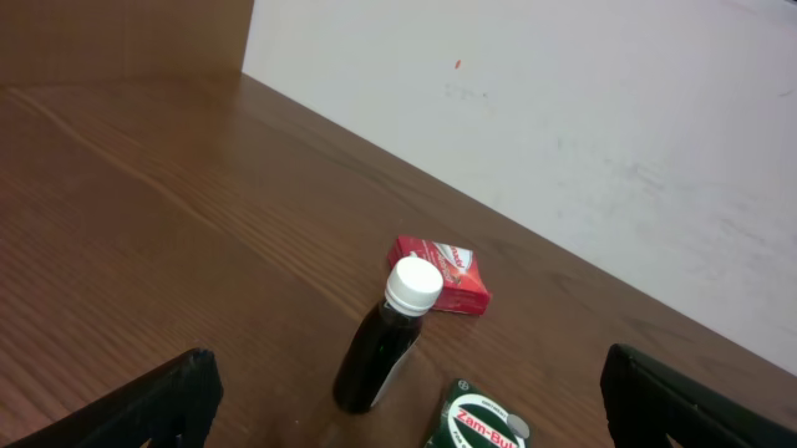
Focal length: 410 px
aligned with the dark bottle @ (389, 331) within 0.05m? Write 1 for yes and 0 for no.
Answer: 0
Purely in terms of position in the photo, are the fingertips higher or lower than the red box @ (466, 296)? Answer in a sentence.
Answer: The fingertips are lower in the photo.
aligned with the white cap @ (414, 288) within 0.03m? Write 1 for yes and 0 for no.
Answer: 0
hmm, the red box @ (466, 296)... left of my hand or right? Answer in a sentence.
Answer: Relative to the end effector, the red box @ (466, 296) falls on the right.
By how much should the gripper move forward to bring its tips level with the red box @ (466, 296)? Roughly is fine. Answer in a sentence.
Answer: Moving straight along its axis, the tool tip reaches the level of the red box @ (466, 296) after 0.24m.
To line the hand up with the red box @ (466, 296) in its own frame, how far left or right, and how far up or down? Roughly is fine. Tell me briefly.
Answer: Move the gripper 0.06m to the right and 0.15m down.
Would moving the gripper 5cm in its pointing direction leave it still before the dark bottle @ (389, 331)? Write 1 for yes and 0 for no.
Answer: 1
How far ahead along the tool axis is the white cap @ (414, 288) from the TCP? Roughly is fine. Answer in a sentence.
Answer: Measured along the approach axis, the fingertips are short of the white cap @ (414, 288) by 0.11m.
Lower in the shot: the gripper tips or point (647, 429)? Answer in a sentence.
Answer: In the shot, point (647, 429) appears lower than the gripper tips.
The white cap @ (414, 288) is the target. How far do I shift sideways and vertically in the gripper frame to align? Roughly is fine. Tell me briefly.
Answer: You'd move 0.01m to the right and 0.05m down.
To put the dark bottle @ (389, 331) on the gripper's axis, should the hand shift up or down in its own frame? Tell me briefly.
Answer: It's down in the gripper's frame.
